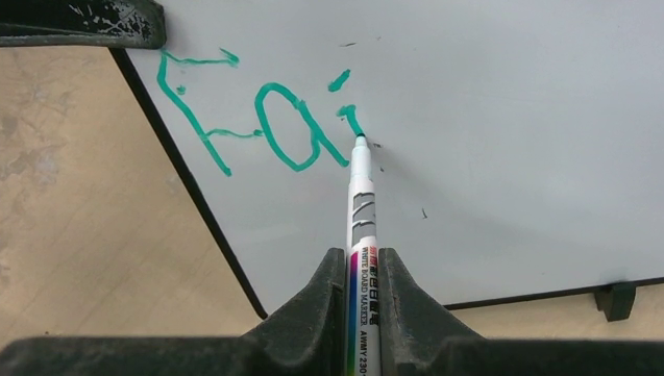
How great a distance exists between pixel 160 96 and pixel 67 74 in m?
0.256

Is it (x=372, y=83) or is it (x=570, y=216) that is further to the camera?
(x=570, y=216)

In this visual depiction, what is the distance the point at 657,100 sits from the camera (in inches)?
7.05

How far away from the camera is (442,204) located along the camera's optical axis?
0.724 ft

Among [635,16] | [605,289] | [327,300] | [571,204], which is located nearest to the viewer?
[327,300]

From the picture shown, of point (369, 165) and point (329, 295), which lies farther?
point (369, 165)

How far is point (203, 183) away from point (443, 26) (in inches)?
5.04

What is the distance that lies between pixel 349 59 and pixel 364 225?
6.6 cm

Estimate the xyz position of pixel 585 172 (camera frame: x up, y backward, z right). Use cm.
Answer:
(0.8, -20.4, 11.9)

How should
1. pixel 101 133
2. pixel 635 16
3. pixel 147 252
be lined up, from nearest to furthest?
pixel 635 16 → pixel 147 252 → pixel 101 133

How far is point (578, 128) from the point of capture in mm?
190

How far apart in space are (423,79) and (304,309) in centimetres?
11.9

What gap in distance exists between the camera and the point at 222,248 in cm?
24.8

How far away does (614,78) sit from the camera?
0.175 meters

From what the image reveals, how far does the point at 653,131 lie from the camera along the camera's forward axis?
18.9 cm

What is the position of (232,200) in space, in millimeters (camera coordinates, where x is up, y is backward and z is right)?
(-6, -225, -48)

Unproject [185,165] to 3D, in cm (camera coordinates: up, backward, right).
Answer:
(1.0, -21.3, -6.7)

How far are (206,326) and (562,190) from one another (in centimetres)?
24.9

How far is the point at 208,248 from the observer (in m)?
0.336

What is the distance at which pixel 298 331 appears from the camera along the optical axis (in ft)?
0.264

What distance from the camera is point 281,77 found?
18.3cm

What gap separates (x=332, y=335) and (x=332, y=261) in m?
0.045

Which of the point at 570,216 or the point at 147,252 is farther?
the point at 147,252
